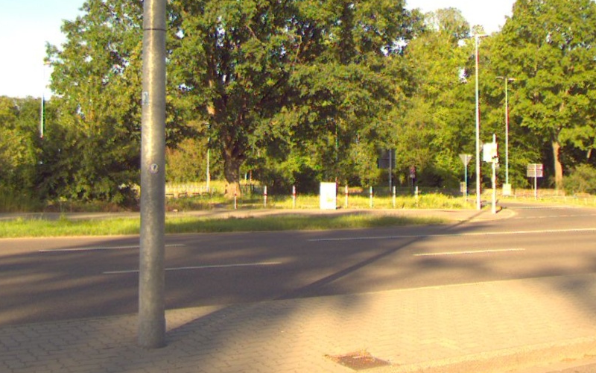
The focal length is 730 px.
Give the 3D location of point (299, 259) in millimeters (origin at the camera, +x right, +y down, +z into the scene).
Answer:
(-5, 1087, 11554)

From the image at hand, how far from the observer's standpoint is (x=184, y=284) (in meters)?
8.75

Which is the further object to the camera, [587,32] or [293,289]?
[587,32]

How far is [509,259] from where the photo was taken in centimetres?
1231

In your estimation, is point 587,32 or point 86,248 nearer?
point 86,248

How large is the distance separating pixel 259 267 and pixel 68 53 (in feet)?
103

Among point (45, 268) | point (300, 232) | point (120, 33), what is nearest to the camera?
point (45, 268)

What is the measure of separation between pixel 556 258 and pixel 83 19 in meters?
37.0

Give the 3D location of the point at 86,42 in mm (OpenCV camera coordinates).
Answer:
(-13135, -8526, 44230)

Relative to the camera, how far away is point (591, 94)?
78364 millimetres

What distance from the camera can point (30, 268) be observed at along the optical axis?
9.72 m

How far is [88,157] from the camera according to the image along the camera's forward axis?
2564 centimetres

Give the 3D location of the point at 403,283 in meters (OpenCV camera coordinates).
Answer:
(1.17, 1.05, 8.48)

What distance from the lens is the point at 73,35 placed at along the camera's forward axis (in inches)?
1715

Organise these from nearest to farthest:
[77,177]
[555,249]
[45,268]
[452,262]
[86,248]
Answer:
[45,268], [452,262], [86,248], [555,249], [77,177]

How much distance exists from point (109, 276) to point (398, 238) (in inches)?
311

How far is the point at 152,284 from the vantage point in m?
8.69

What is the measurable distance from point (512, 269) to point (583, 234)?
761 cm

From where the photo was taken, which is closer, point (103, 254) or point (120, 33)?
point (103, 254)

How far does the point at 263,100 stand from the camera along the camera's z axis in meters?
44.8

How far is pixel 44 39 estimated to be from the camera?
1674 inches

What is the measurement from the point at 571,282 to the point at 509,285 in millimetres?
946

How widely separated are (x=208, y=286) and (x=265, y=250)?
4175 millimetres
